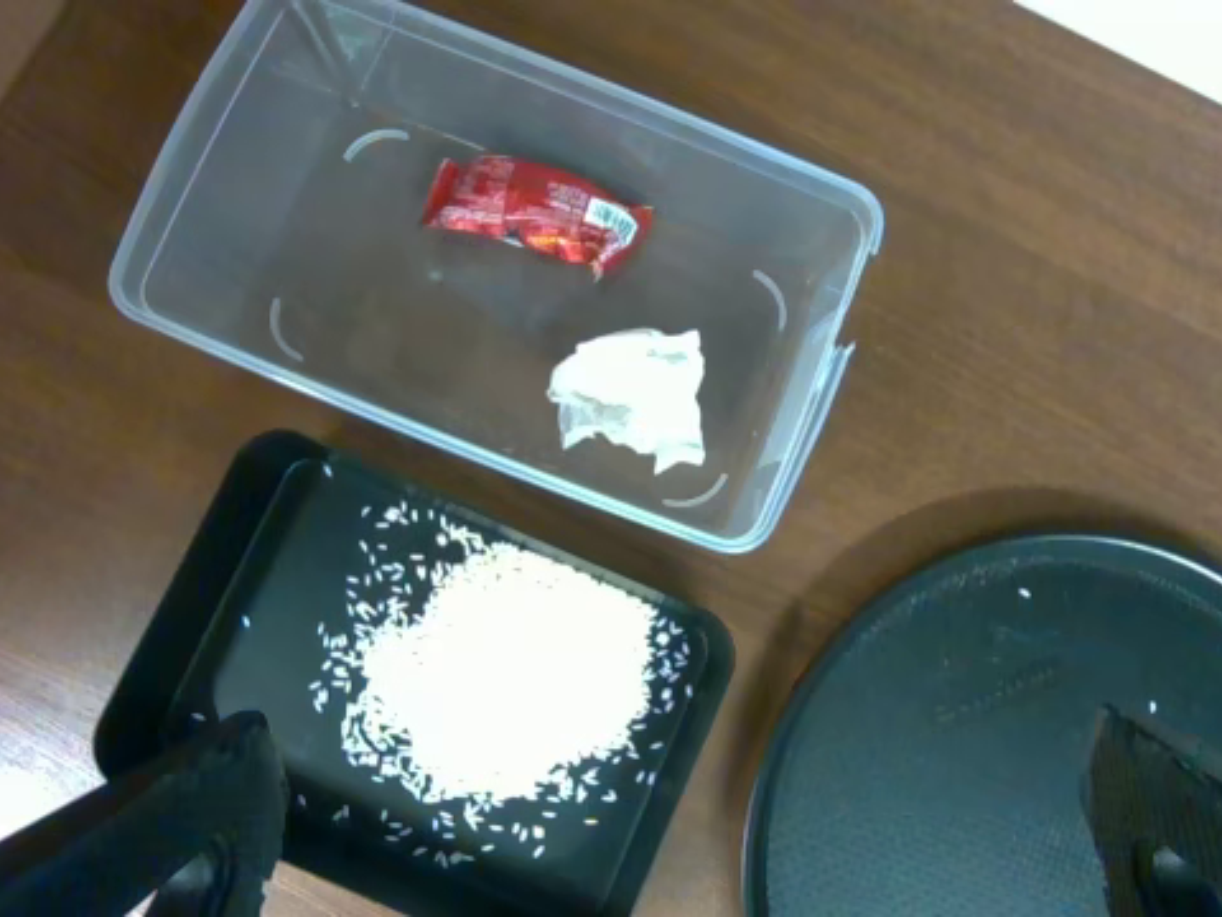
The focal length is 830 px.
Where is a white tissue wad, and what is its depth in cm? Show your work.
Pixel: (622, 393)
Edges: (553, 401), (696, 401)
Apparent span = 696 - 553 = 143 px
Real span ≈ 7.8 cm
Distance from the camera = focal length · real span / apparent span = 830 · 7.8 / 143 = 45.3 cm
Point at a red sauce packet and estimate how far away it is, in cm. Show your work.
Pixel: (502, 199)
Edges: (436, 179), (638, 242)
Apparent span = √((638 - 436)² + (242 - 179)²) = 212 px
Real span ≈ 11.6 cm
Distance from the camera = focal length · real span / apparent span = 830 · 11.6 / 212 = 45.4 cm
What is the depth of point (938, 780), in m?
0.45
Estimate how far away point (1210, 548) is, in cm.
48.0
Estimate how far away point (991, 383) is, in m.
0.49
